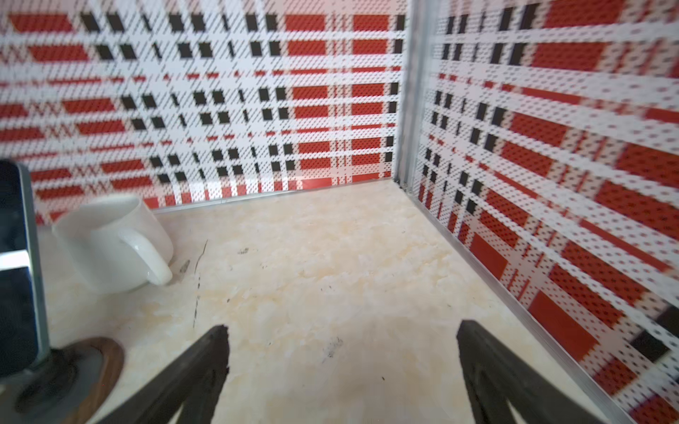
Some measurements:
Input: so is the mug @ (114, 239) left of the tool tip or what
(yes/no)
Output: yes
Input: Give the along-axis distance from the fingertip plane to the mug @ (114, 239).
Output: around 15.8 cm
